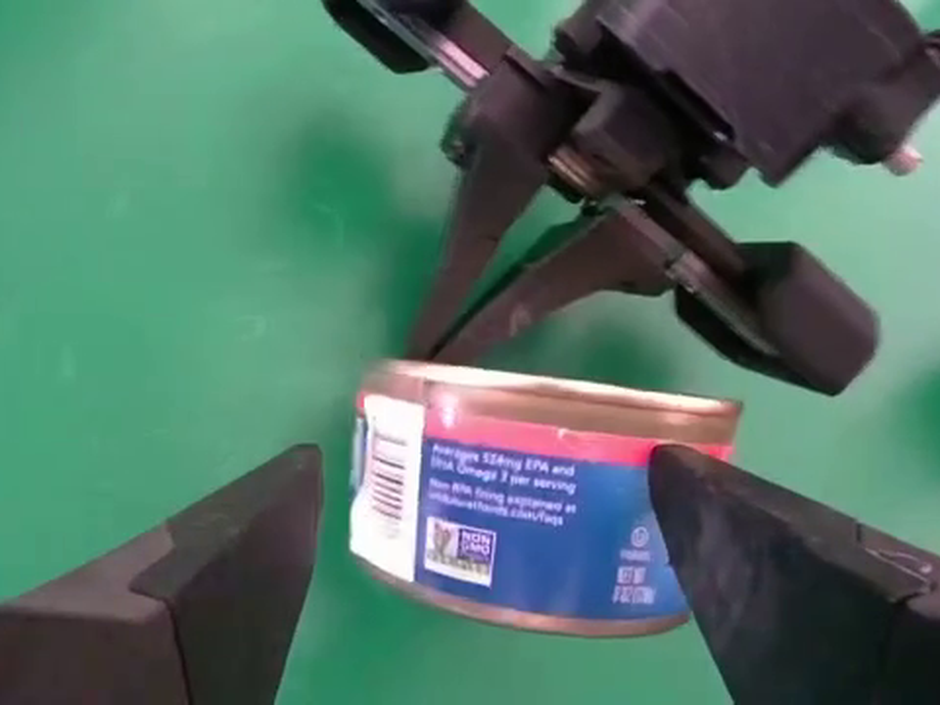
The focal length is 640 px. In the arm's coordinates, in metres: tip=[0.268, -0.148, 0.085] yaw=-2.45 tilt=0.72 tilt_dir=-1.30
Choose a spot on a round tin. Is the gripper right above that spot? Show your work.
Round tin: at (545, 519)
Spot straight below the gripper: (491, 469)
Gap right in the picture: about 0.009 m
Gap up in the picture: about -0.009 m
Picture right, in the arm's axes = (cos(yaw), sin(yaw)) = (cos(-2.45), sin(-2.45)) = (-0.770, -0.638)
Picture up, in the arm's axes = (-sin(yaw), cos(yaw)) = (0.638, -0.770)
Move = gap right * picture right + gap up * picture up = 0.009 * (-0.770, -0.638) + (-0.009) * (0.638, -0.770) = (-0.013, 0.001) m
Target = tip + move = (0.268, -0.148) + (-0.013, 0.001) = (0.255, -0.147) m
Distance to move = sqrt((-0.013)^2 + 0.001^2) = 0.013 m
Lined up (within 0.02 m)? 0.013 < 0.02, so yes
